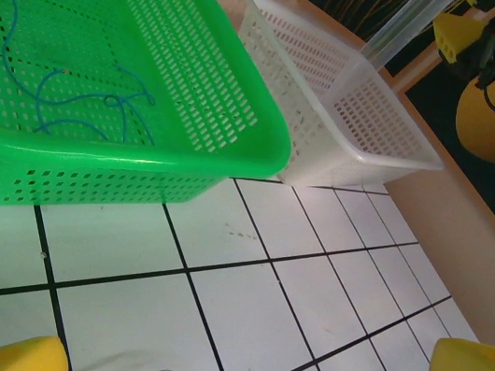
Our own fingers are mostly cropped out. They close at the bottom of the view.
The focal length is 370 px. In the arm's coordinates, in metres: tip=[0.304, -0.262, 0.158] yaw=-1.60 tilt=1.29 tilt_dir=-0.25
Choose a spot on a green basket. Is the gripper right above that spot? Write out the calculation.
Green basket: pixel (132, 164)
Spot straight below the gripper: below the picture
Error right in the picture ≈ -0.031 m
Error up in the picture ≈ 0.106 m
Picture right, in the arm's axes = (cos(yaw), sin(yaw)) = (cos(-1.60), sin(-1.60)) = (-0.029, -1.000)
Picture up, in the arm's axes = (-sin(yaw), cos(yaw)) = (1.000, -0.029)
Move = error right × picture right + error up × picture up = -0.031 × (-0.029, -1.000) + 0.106 × (1.000, -0.029) = (0.107, 0.028) m
Target = tip + move = (0.304, -0.262) + (0.107, 0.028) = (0.411, -0.234) m
Length of the move = √(0.107² + 0.028²) = 0.111 m
Lined up (within 0.02 m)? 0.111 ≥ 0.02, so no
